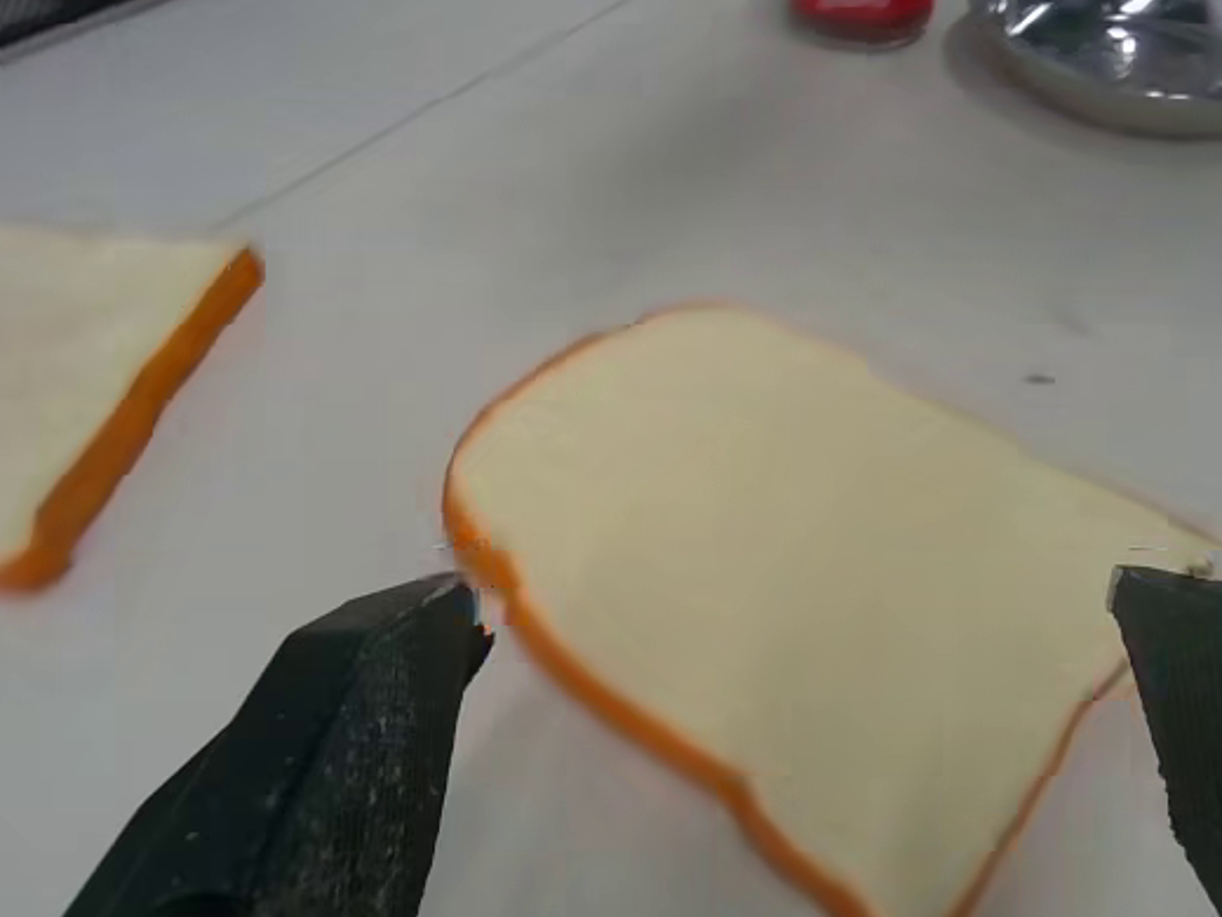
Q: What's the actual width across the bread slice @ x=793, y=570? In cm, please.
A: 13.4 cm
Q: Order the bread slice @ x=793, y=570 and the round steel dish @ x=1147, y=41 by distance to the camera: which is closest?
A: The bread slice
